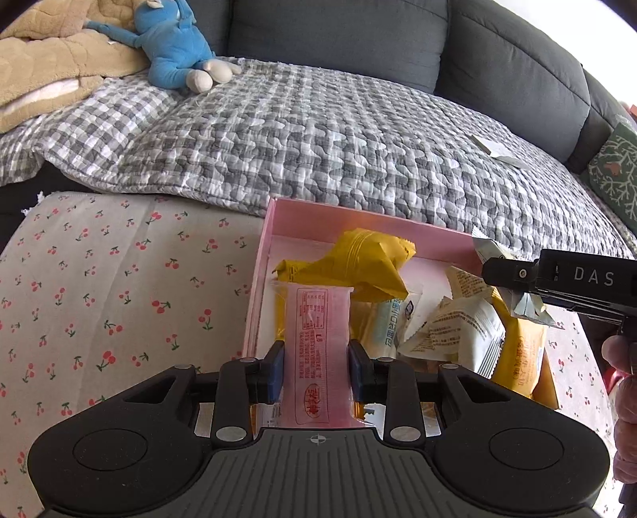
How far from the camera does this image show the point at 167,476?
0.043 meters

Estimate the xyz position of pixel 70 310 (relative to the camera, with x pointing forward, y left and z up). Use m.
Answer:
(0.191, 0.217, -0.031)

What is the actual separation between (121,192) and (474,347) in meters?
0.370

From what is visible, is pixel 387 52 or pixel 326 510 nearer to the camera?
pixel 326 510

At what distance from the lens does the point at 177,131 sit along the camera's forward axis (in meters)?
0.303

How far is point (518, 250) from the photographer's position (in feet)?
1.069

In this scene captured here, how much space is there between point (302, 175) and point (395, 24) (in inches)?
23.66

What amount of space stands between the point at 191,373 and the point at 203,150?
28.0 centimetres

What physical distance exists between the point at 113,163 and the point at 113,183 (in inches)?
1.60

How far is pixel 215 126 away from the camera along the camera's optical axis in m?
0.309

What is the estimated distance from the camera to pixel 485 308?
187 mm

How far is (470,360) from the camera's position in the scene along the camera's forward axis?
16.8 centimetres

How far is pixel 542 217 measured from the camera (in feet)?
1.109

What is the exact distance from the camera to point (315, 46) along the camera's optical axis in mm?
549

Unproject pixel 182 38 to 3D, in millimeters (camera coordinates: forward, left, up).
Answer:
(388, 261, 454)

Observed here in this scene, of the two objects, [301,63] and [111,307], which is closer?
[111,307]

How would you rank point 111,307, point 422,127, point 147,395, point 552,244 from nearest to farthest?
point 147,395 → point 111,307 → point 552,244 → point 422,127
